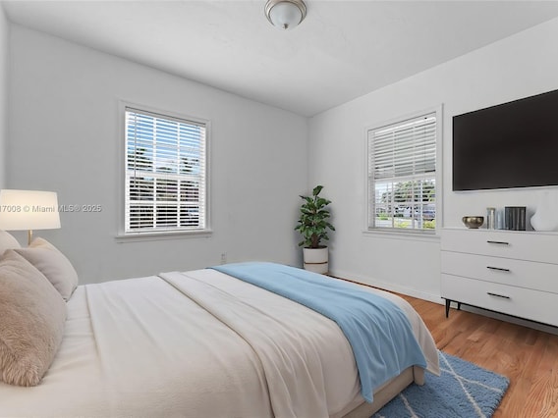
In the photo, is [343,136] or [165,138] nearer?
[165,138]

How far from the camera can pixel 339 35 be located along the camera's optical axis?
2.67 m

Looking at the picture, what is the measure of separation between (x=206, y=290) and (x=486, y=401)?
5.53 feet

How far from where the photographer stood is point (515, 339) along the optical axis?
2.22 meters

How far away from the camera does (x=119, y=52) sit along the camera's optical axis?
10.1 ft

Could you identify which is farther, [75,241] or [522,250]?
[75,241]

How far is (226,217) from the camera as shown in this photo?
3.98 m

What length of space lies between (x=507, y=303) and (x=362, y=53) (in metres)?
2.76

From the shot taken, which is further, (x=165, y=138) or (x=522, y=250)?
(x=165, y=138)

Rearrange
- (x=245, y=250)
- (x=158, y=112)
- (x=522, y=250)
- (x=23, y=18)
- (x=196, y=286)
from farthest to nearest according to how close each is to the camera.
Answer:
(x=245, y=250), (x=158, y=112), (x=23, y=18), (x=522, y=250), (x=196, y=286)

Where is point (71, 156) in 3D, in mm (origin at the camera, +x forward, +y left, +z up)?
(2933, 2113, 537)

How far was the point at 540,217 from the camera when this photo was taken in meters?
2.25

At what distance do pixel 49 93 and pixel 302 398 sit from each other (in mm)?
3472

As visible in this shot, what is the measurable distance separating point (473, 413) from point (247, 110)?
4041 millimetres

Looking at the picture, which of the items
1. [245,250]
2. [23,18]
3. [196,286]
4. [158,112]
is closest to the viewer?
[196,286]

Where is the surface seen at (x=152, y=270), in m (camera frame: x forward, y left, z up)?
(3.37, 1.49, -0.73)

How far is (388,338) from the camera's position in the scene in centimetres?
135

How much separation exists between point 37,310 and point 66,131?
8.55ft

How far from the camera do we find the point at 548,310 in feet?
6.76

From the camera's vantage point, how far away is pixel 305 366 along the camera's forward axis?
1043 millimetres

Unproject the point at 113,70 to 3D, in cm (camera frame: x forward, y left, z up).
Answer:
(316, 182, 154)

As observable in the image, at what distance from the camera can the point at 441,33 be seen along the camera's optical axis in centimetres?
260

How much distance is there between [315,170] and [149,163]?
2580 millimetres
